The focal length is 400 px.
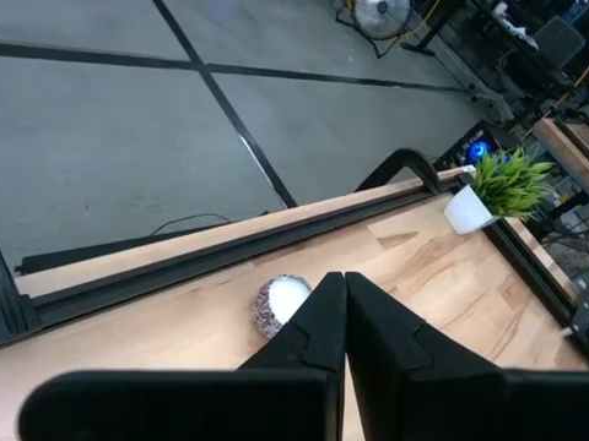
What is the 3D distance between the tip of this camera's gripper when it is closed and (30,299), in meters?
0.243

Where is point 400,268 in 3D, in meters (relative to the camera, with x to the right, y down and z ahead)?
(0.143, 0.065, 0.529)

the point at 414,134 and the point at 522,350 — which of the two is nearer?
the point at 522,350

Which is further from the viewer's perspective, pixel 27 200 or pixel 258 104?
pixel 258 104

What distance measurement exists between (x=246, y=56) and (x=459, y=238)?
82.78 inches

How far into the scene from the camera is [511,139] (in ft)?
8.074

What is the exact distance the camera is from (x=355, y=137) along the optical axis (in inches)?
99.04

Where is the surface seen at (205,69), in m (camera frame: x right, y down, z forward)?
(-0.472, -0.806, 2.134)

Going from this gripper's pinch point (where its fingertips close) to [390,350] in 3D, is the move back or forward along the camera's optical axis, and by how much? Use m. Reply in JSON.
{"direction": "back", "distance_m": 0.045}

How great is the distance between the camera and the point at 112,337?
29.6 centimetres

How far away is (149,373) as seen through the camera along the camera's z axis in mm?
36

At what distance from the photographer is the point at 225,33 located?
2.455 meters

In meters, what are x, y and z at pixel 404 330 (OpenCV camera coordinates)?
(0.020, 0.020, 0.070)

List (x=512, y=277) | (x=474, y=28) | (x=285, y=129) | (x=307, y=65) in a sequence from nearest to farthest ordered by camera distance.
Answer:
1. (x=512, y=277)
2. (x=285, y=129)
3. (x=307, y=65)
4. (x=474, y=28)

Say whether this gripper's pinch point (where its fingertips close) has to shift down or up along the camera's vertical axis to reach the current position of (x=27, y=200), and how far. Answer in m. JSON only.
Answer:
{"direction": "up", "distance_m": 0.081}

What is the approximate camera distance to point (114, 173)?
1446 mm

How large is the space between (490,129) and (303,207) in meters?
2.299

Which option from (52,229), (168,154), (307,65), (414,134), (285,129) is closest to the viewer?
(52,229)

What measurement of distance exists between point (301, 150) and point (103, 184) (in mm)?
1036

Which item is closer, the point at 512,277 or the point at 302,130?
the point at 512,277

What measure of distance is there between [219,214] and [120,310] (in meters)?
1.272

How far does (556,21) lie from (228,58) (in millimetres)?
2939

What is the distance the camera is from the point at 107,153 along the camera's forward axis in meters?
1.480

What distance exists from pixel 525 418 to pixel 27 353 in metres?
0.309

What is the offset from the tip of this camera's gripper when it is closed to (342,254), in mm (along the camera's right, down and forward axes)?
(45, 21, 376)

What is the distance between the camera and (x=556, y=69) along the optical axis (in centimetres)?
337.9

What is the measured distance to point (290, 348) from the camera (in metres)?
0.064
